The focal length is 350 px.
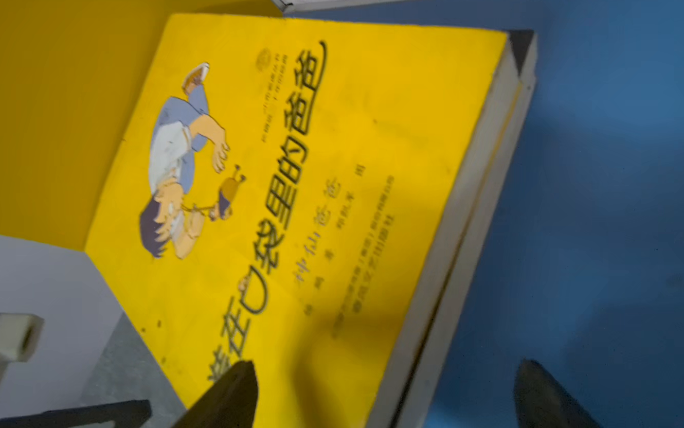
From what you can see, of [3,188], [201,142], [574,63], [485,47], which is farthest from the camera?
[3,188]

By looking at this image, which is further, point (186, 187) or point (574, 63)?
point (186, 187)

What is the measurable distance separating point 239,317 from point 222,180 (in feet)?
0.179

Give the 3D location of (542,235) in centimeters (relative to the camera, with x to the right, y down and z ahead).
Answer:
(7.0, 0.7, 11.4)

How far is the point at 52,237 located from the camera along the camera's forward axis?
0.216 m

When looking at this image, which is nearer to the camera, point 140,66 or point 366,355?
point 366,355

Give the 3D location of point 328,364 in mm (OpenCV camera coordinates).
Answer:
(-3, 39, 102)

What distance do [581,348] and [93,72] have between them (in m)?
0.261

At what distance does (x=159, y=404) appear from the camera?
0.464m

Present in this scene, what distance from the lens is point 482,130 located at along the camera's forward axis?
0.089 meters

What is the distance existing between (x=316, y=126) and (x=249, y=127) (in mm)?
39

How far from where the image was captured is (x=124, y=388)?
1.710 feet

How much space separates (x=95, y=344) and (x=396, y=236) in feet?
2.221

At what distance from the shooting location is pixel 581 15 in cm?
12.4

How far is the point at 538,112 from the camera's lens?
12.5 centimetres

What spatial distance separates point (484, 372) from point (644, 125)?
0.094 metres

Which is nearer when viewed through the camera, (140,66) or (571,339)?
(571,339)

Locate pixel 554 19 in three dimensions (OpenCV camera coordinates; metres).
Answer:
(0.090, -0.077, 0.131)

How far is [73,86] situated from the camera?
20.2 centimetres

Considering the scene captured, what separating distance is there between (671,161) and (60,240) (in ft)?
0.951

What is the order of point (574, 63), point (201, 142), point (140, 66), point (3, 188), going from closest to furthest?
point (574, 63) → point (201, 142) → point (3, 188) → point (140, 66)

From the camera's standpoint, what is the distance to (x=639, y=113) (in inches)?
4.10

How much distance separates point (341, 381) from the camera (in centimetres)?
9.8
